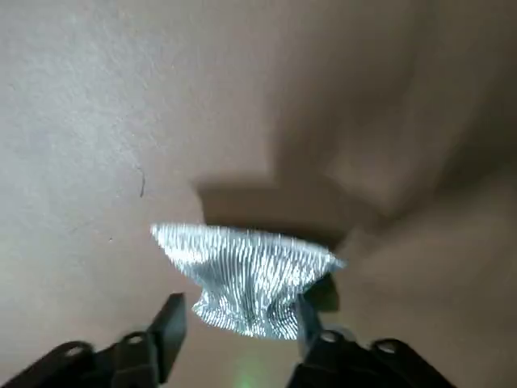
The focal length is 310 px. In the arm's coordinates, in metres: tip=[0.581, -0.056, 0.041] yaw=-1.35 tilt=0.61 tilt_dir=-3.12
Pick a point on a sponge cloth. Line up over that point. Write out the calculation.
Sponge cloth: at (250, 271)
Where the gripper would land: (242, 303)
Gap right in the image ≈ 0.004 m
Gap up in the image ≈ 0.022 m
Image right, in the arm's axes = (cos(yaw), sin(yaw)) = (cos(-1.35), sin(-1.35)) = (0.219, -0.976)
Image up, in the arm's axes = (-sin(yaw), cos(yaw)) = (0.976, 0.219)
Move = gap right × image right + gap up × image up = 0.004 × (0.219, -0.976) + 0.022 × (0.976, 0.219) = (0.022, 0.001) m
Target = tip + move = (0.581, -0.056) + (0.022, 0.001) = (0.603, -0.055) m
Length of the move = √(0.022² + 0.001²) = 0.022 m
Lined up to begin with (within 0.02 m)? 0.022 ≥ 0.02, so no
